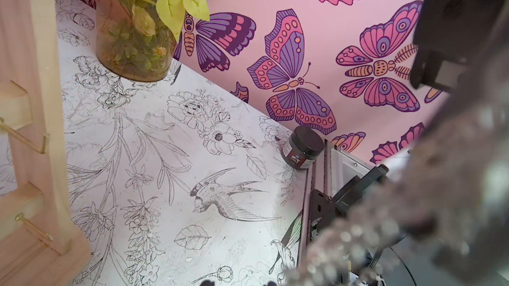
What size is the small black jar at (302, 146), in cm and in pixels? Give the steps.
True span ≈ 8.9 cm
Opposite edges: (288, 164), (315, 132)
Apparent span = sqrt((315 - 288)^2 + (164 - 132)^2) = 42 px
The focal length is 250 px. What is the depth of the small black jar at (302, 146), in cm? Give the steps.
Depth = focal length * true span / apparent span = 250 * 8.9 / 42 = 53.0 cm
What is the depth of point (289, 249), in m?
0.39
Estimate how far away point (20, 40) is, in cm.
13.1
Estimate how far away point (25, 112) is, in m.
0.15
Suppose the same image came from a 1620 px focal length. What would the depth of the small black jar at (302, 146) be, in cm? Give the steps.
Depth = focal length * true span / apparent span = 1620 * 8.9 / 42 = 343.3 cm
